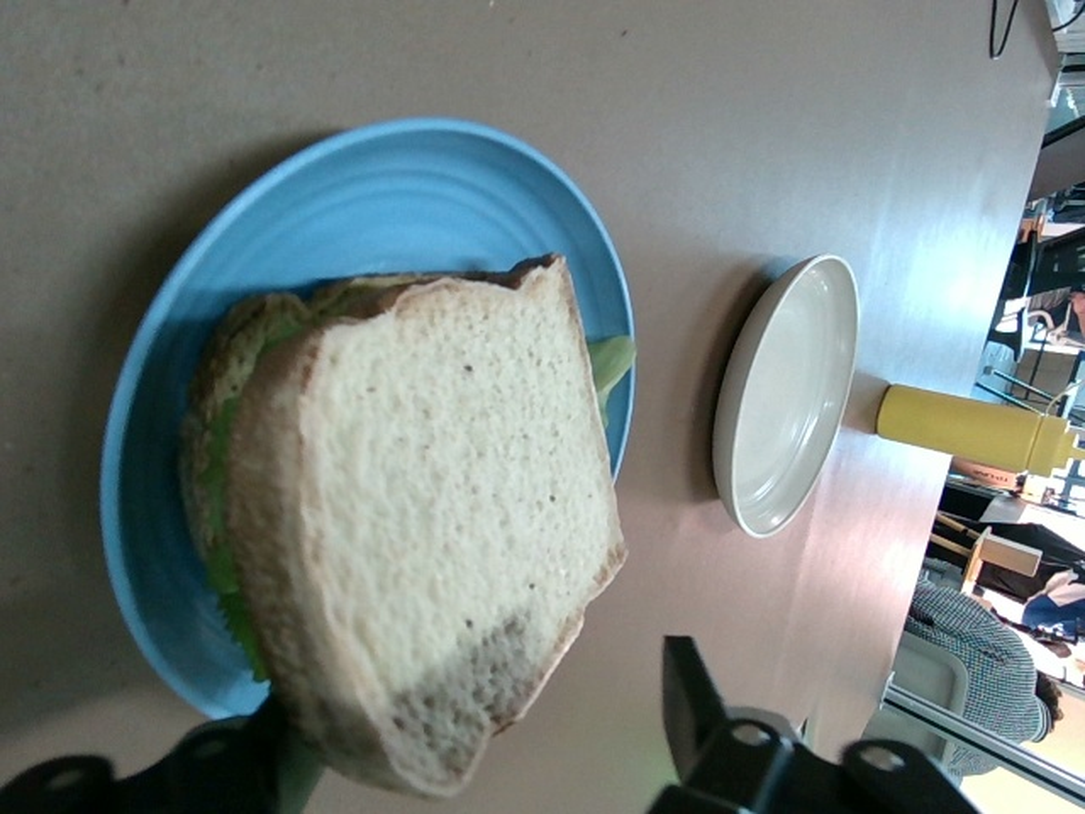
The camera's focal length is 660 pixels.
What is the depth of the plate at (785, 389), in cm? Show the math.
True size: about 19.1 cm
Edges: (745, 530), (822, 256)
Apparent size = sqrt((822 - 745)^2 + (530 - 256)^2) = 285 px
Distance from the camera = focal length * true size / apparent size = 660 * 19.1 / 285 = 44.2 cm
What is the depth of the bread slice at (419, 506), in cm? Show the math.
True size: about 10.3 cm
Edges: (376, 292), (472, 770)
Apparent size = sqrt((472 - 376)^2 + (770 - 292)^2) = 488 px
Distance from the camera = focal length * true size / apparent size = 660 * 10.3 / 488 = 13.9 cm
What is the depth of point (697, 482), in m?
0.424
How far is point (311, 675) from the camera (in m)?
0.115
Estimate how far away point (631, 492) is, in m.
0.365
